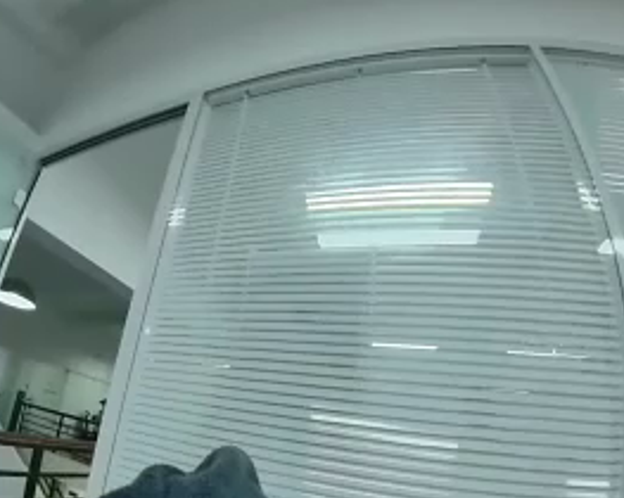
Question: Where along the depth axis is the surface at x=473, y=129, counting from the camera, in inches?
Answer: About 34.4 inches

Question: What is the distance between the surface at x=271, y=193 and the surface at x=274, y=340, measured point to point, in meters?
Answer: About 0.391 meters

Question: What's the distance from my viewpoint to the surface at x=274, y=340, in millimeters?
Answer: About 730 millimeters

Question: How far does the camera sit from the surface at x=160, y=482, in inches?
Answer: About 3.2 inches

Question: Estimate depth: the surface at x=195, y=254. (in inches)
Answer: About 35.6 inches

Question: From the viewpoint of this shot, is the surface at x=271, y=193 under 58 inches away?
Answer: Yes

